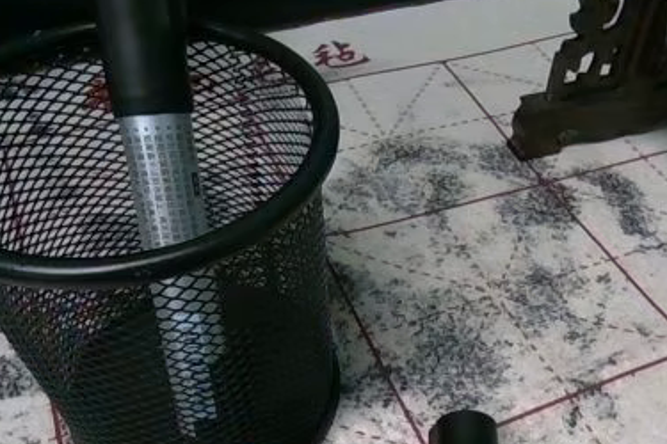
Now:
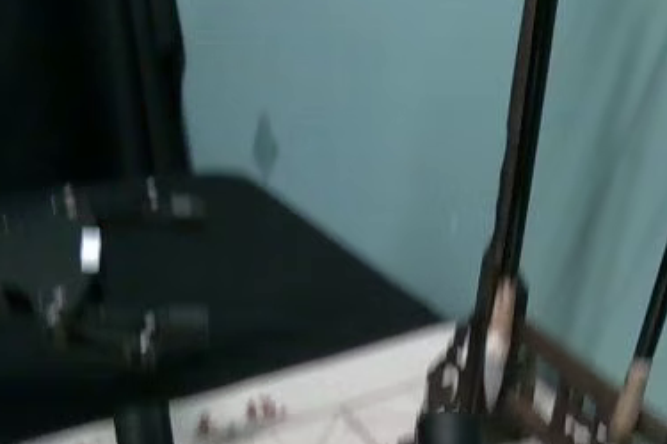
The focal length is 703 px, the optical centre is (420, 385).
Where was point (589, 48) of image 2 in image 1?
out of view
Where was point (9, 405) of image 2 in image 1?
[10, 24]
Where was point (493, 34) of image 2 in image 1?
out of view
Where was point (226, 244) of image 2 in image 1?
out of view
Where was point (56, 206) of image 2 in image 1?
out of view
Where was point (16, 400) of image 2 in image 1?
[19, 18]
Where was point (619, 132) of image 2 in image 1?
out of view
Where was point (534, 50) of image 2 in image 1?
out of view
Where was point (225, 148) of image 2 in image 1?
out of view
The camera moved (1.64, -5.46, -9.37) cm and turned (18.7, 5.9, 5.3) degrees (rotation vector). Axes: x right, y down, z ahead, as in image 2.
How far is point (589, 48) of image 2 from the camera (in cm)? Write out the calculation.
Same point in image 1: out of view, so can't triangulate
Depth ≈ 39.5 cm
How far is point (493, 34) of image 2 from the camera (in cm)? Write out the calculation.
Same point in image 1: out of view, so can't triangulate
Depth ≈ 45.3 cm
